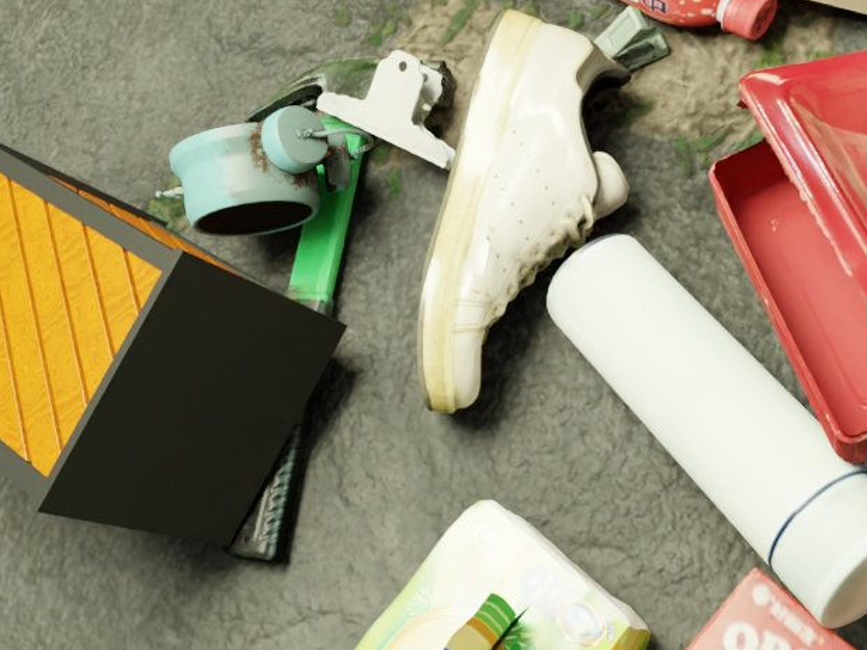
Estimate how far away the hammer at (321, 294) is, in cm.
78.6
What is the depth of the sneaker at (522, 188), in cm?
74.4
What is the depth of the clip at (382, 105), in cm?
79.4
